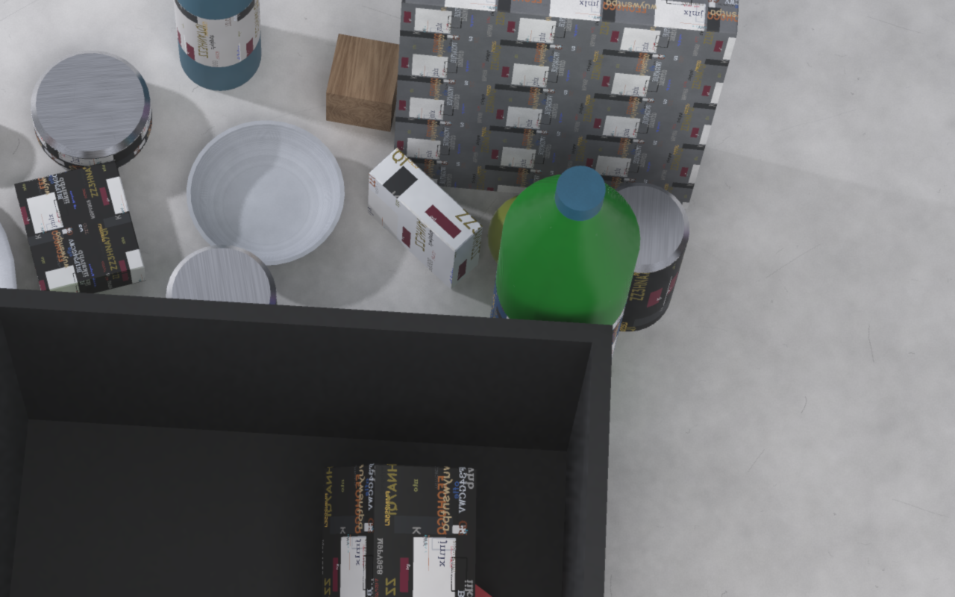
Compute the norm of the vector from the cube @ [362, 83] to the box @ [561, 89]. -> Best guess: 0.20 metres.
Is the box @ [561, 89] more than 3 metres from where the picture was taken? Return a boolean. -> false
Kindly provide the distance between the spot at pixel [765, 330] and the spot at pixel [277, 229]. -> Roughly 0.36 metres.
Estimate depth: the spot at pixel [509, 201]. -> Estimated at 2.14 metres.
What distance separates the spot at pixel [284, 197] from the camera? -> Close to 2.18 metres.
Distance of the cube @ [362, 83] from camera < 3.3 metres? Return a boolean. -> true
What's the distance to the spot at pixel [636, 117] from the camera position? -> It's roughly 2.06 metres from the lens.
